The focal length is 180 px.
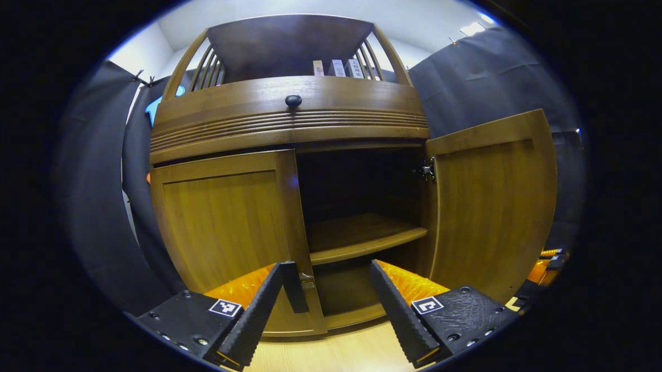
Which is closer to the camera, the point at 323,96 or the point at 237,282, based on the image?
the point at 237,282

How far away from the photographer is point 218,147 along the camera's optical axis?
0.214m

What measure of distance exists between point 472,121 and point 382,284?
909 millimetres

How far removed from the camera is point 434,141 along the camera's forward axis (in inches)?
11.54

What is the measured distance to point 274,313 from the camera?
258 millimetres

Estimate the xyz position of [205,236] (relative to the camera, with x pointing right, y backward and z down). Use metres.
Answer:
(-0.196, -0.217, 0.090)

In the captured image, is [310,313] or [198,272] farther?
[310,313]

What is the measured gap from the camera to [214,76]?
1.339 ft

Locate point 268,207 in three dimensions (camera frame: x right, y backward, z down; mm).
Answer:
(-91, -245, 35)

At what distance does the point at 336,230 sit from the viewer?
430 millimetres

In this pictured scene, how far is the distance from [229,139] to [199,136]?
0.182ft

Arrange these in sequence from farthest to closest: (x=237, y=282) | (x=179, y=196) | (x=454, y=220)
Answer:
(x=454, y=220) > (x=179, y=196) > (x=237, y=282)

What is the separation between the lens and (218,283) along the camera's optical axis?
22.5 cm

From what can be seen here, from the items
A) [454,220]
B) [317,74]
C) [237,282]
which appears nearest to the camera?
[237,282]

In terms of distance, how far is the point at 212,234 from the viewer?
8.69 inches

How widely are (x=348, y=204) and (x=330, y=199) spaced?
6.5 centimetres

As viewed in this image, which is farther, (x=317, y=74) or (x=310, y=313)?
(x=317, y=74)

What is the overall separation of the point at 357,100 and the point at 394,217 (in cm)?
35.3

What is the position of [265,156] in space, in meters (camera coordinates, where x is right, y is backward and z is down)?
(-0.092, -0.236, -0.048)

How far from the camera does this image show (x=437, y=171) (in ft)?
0.982

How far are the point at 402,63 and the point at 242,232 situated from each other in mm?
581

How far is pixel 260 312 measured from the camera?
0.074m

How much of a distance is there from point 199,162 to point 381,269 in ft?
0.887
